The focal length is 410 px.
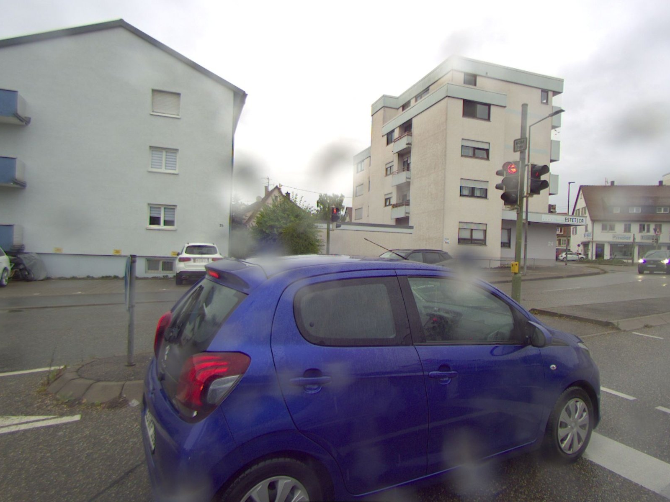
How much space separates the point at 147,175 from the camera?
64.5 feet

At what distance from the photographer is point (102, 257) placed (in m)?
19.2

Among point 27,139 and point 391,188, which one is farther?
point 391,188

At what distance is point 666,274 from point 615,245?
70953 millimetres

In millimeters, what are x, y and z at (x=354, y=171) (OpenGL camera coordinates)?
(2474, 9467, -51265)

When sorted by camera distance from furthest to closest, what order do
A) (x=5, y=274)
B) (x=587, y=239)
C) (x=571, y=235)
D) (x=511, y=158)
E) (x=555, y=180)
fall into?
(x=571, y=235) > (x=587, y=239) > (x=555, y=180) > (x=5, y=274) > (x=511, y=158)

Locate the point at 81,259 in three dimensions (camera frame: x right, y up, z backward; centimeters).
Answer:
(-1150, -38, -1892)

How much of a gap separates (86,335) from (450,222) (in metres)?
22.9

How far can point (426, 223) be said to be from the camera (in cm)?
3097

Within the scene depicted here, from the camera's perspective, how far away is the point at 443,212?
29203 mm

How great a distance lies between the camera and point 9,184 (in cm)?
1794

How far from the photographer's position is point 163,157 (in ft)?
66.1

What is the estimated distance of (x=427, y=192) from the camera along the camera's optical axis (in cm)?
3093

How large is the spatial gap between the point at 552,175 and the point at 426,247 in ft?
44.1

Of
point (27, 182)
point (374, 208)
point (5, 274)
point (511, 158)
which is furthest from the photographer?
point (374, 208)

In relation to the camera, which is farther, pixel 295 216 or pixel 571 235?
pixel 571 235

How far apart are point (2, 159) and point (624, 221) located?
77986 millimetres

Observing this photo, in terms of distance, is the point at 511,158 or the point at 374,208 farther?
the point at 374,208

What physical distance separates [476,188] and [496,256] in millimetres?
5079

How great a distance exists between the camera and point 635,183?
70.0 m

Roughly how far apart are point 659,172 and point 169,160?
91.2 m

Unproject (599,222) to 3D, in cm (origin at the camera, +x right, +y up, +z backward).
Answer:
(4359, 458, -6732)

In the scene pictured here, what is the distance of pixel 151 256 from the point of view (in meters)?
19.9
